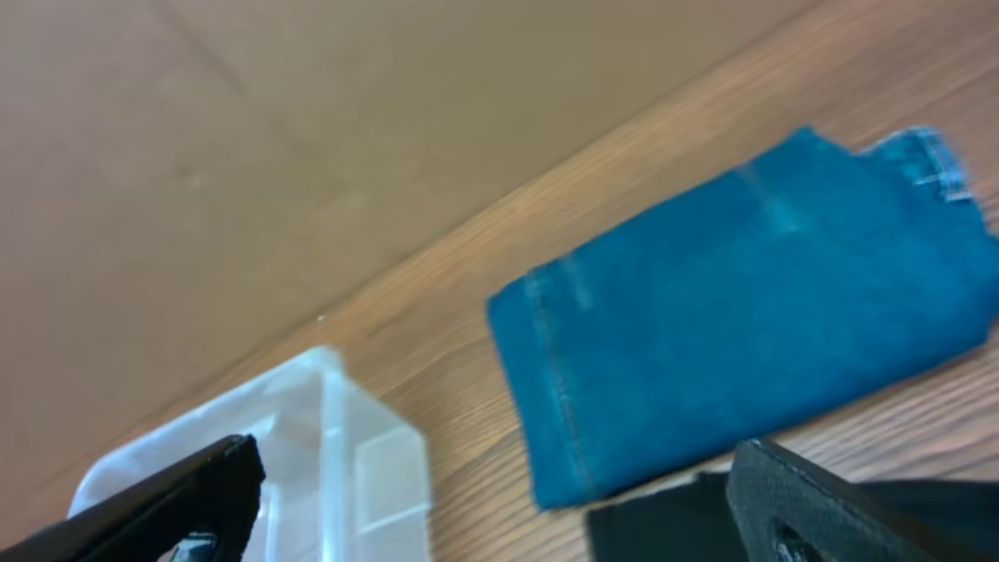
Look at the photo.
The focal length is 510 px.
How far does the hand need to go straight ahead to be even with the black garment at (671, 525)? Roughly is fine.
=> 0.13 metres along the approach axis.
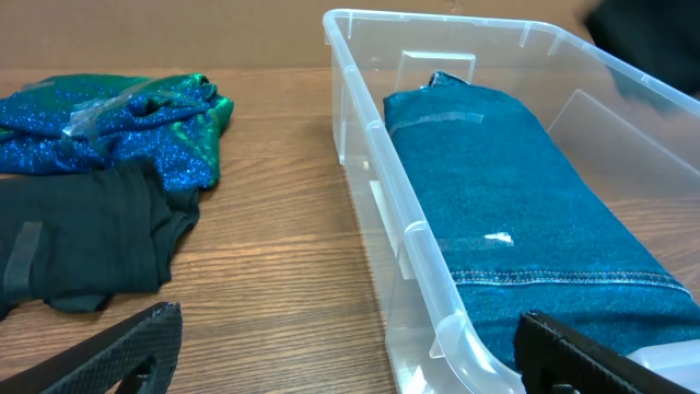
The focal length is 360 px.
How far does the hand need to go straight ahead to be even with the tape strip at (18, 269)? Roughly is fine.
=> 0.11 metres along the approach axis.
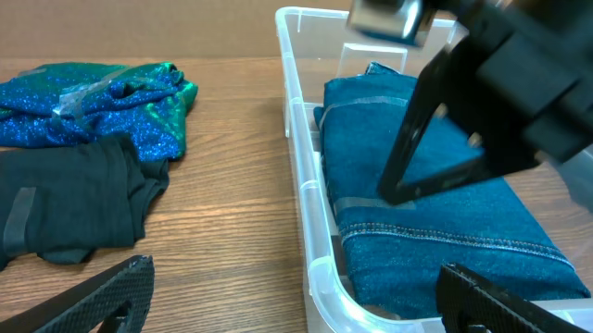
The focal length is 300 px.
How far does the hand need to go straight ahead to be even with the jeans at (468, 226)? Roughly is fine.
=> 0.12 metres along the approach axis.
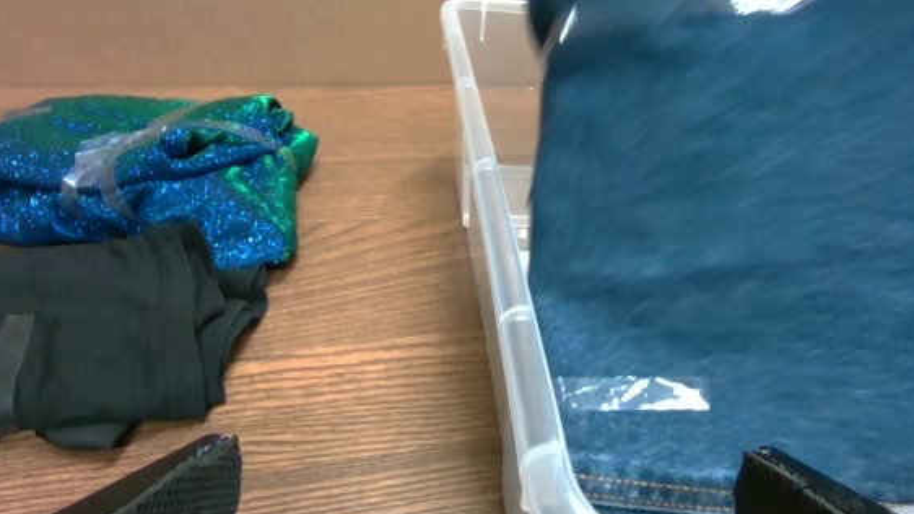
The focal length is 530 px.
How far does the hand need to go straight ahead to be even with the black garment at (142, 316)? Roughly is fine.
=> 0.15 metres along the approach axis.
